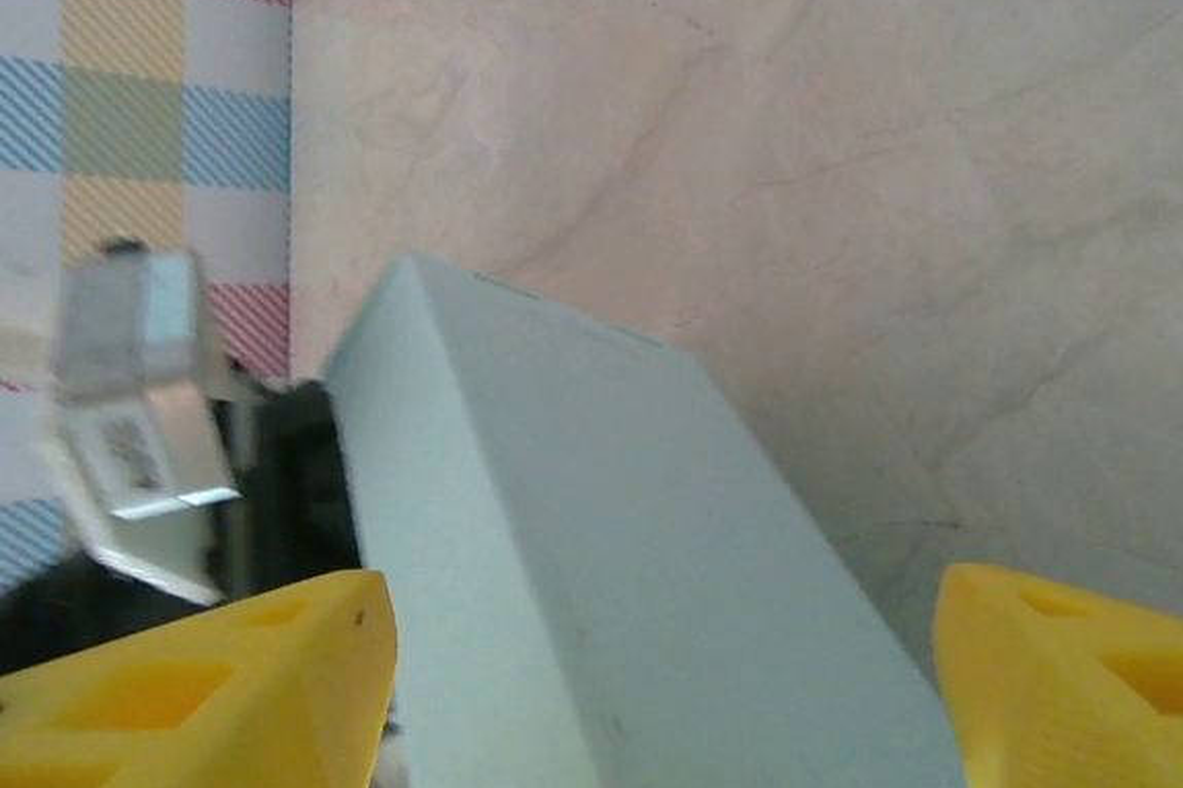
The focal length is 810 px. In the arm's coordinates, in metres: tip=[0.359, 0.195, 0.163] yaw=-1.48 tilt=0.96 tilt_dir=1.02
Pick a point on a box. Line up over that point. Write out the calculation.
Box: at (618, 591)
Going straight down, the gripper lands at: (1138, 471)
Offset right in the image ~ -0.034 m
Offset up in the image ~ -0.010 m
Image right, in the arm's axes = (cos(yaw), sin(yaw)) = (cos(-1.48), sin(-1.48)) = (0.091, -0.996)
Image up, in the arm's axes = (-sin(yaw), cos(yaw)) = (0.996, 0.091)
Move = offset right * image right + offset up * image up = -0.034 * (0.091, -0.996) + (-0.010) * (0.996, 0.091) = (-0.013, 0.033) m
Goal = tip + move = (0.359, 0.195) + (-0.013, 0.033) = (0.346, 0.228) m
Distance to move = sqrt((-0.013)**2 + 0.033**2) = 0.035 m
Lined up before moving (within 0.02 m)? 0.035 >= 0.02, so no
